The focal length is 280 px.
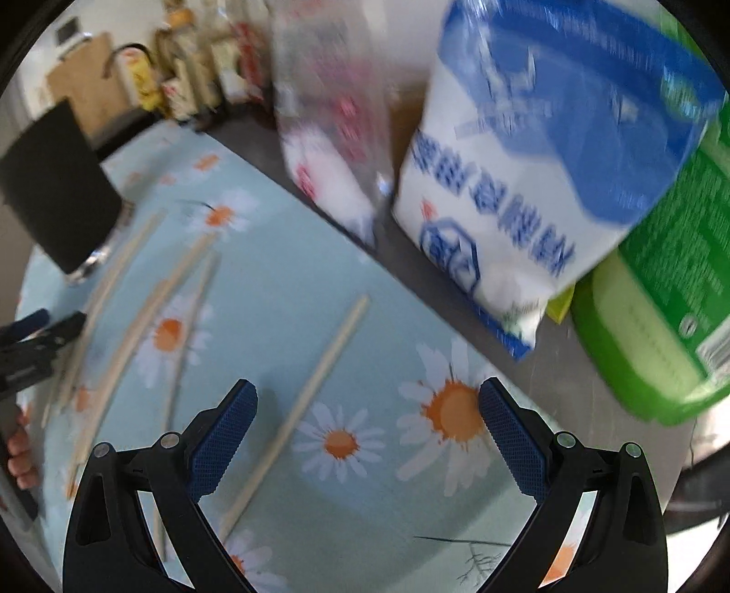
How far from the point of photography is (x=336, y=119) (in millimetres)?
111

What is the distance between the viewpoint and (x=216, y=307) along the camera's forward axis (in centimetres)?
14.4

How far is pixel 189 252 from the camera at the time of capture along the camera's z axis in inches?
6.61

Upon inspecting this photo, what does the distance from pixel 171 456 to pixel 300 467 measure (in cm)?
6.0

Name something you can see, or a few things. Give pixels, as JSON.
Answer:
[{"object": "green container", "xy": [662, 319]}]

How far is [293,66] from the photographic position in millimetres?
112

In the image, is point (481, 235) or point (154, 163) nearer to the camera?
point (481, 235)

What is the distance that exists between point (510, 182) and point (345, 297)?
3.73 inches

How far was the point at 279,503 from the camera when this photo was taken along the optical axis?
94mm

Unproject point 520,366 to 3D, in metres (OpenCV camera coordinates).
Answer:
(0.077, 0.032, 0.122)

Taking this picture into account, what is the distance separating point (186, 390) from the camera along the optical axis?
12.0 cm

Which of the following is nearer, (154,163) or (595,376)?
(595,376)

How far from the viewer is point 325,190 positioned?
15.6cm

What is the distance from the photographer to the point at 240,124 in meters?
0.287

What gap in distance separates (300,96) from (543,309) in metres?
0.172

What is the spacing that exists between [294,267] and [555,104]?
150mm

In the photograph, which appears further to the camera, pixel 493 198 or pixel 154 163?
pixel 154 163

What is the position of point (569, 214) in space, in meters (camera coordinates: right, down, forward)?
(0.072, -0.031, 0.077)
